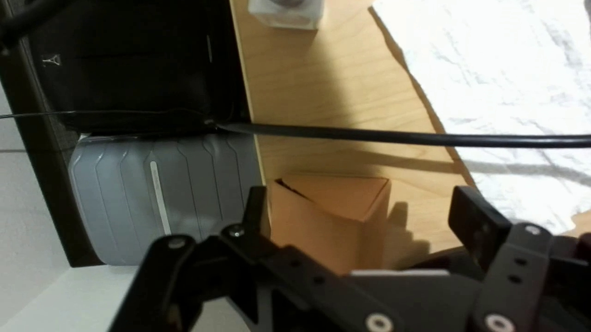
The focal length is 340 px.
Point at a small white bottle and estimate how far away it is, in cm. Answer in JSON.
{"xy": [294, 14], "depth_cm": 13.5}
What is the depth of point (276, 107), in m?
0.199
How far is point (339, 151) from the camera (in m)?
0.205
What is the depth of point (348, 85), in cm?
19.3
